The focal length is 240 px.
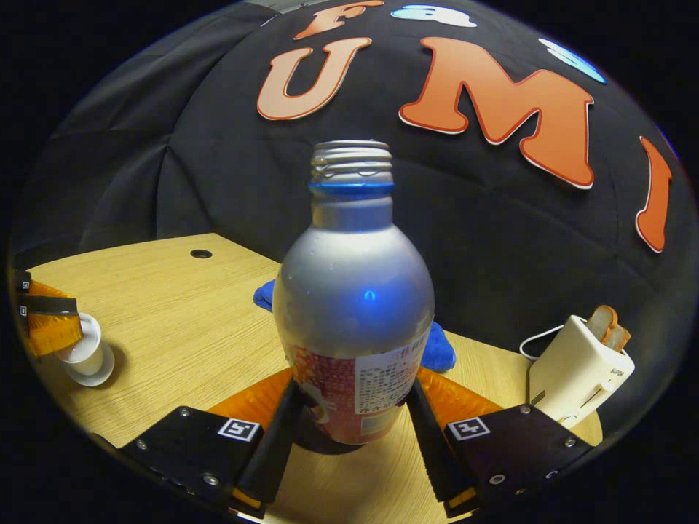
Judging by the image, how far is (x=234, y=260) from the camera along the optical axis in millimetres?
463

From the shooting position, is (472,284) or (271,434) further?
(472,284)

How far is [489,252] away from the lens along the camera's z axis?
31.2 centimetres

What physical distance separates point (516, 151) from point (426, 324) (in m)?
0.339

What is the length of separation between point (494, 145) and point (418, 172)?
13.3 cm

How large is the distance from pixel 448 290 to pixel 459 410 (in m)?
0.308

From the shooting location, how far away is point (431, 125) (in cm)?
28.4

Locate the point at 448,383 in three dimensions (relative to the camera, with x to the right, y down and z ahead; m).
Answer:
(0.054, 0.075, 0.103)

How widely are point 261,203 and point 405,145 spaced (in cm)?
33.1

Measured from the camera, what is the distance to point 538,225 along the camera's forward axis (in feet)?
0.854

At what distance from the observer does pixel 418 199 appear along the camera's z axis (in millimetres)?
338

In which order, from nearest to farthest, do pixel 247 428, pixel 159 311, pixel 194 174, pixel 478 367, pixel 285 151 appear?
pixel 247 428, pixel 159 311, pixel 478 367, pixel 285 151, pixel 194 174

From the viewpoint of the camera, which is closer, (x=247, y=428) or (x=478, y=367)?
(x=247, y=428)

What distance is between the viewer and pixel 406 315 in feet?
0.232

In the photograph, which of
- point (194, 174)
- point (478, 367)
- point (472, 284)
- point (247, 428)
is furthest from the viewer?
point (194, 174)

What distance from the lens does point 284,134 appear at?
403 mm

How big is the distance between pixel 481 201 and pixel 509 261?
11.4 cm

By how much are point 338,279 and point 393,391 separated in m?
0.062

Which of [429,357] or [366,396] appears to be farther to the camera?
[429,357]

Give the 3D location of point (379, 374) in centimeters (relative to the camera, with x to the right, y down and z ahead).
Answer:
(1.1, 4.5, 7.4)

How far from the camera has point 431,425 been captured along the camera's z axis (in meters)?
0.070

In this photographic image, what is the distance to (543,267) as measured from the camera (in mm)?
274

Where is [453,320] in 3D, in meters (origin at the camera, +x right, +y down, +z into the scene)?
(0.185, 0.117, 0.373)
